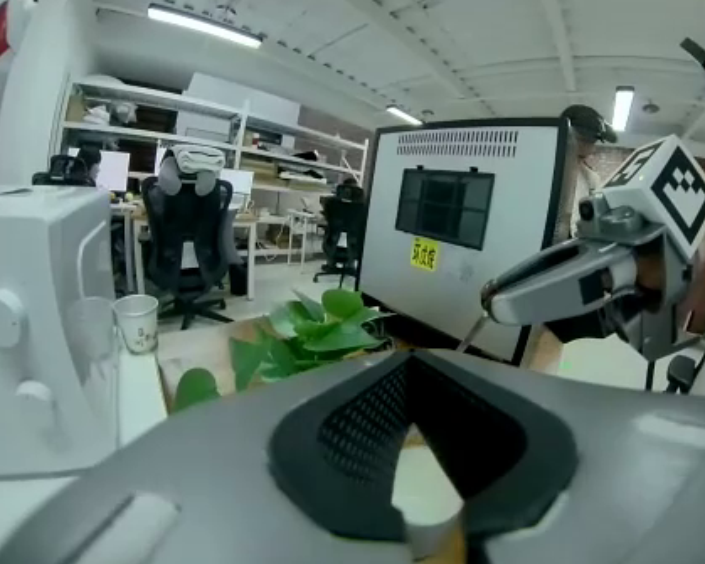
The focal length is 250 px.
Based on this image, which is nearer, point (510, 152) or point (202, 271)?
point (510, 152)

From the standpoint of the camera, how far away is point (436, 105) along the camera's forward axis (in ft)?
11.044

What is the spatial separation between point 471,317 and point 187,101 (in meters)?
3.252

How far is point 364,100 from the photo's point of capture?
3418mm

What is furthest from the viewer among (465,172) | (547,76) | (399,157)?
(547,76)

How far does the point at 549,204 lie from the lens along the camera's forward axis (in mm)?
293

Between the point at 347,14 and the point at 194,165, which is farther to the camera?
the point at 347,14

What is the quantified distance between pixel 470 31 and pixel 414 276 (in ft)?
9.196

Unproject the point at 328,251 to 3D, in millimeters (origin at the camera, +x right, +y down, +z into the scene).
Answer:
(-274, -341, 2929)

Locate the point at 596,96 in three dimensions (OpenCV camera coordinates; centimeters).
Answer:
(303.7, -225.7, 173.9)

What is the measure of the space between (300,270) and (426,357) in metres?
3.268

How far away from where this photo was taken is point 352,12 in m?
1.663

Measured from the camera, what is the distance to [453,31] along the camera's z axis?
163.4cm

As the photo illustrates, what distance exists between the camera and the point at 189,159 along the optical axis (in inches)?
45.41

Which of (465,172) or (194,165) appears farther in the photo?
(194,165)

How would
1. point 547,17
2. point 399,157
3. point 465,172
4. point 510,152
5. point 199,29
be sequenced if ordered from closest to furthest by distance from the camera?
point 510,152
point 465,172
point 399,157
point 547,17
point 199,29

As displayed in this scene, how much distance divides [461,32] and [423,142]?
2630mm

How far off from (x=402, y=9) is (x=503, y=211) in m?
2.669

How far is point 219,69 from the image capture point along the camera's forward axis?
2.669m

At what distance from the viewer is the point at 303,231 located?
3.347m

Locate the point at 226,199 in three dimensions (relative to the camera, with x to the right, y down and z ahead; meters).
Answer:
(-0.776, -0.468, 1.448)

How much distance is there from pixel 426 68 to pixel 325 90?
1847 mm

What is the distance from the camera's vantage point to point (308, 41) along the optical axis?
226.4 cm
